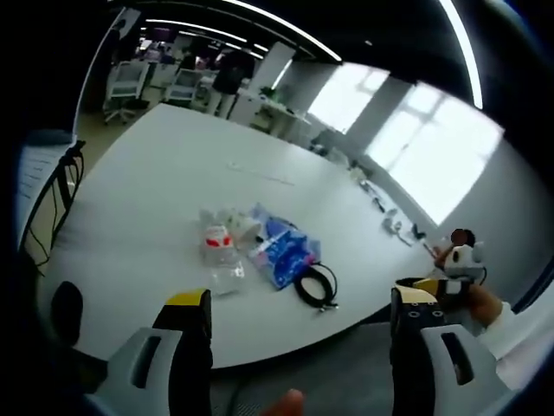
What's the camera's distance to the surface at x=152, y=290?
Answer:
0.210 meters
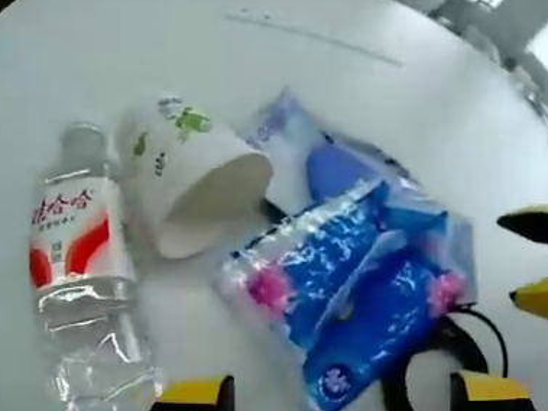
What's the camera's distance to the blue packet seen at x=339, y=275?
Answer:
0.164 meters
